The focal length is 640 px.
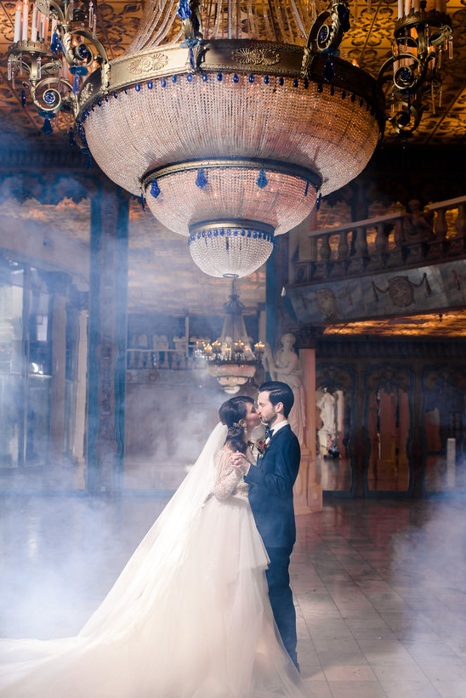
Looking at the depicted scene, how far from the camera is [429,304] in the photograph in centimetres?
777

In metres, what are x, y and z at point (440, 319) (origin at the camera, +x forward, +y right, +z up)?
(8.92, 2.90, 0.42)

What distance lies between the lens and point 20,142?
31.1 ft

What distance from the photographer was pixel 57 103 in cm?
314

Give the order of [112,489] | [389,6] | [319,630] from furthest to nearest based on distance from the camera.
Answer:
[112,489] > [389,6] > [319,630]

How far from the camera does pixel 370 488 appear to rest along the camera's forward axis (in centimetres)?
1148

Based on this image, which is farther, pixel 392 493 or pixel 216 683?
pixel 392 493

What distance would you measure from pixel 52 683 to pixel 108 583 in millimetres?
2235

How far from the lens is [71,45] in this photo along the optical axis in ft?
9.29

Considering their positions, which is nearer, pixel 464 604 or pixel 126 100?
pixel 126 100

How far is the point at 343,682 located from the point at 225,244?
8.78 ft

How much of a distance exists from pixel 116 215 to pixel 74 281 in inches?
239

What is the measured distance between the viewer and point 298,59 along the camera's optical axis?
2596mm

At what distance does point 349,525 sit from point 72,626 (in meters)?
4.98

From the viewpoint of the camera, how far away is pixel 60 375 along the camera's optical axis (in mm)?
14932

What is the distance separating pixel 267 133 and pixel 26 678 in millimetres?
3110

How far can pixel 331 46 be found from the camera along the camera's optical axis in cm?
250

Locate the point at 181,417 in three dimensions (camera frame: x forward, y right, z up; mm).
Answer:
(16395, -1322, -1769)

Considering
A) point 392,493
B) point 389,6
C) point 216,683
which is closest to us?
point 216,683

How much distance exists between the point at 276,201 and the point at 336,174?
0.37 m

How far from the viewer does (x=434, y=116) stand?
28.0 feet

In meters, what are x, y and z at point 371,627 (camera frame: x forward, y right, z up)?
(4.79, 1.04, -2.09)
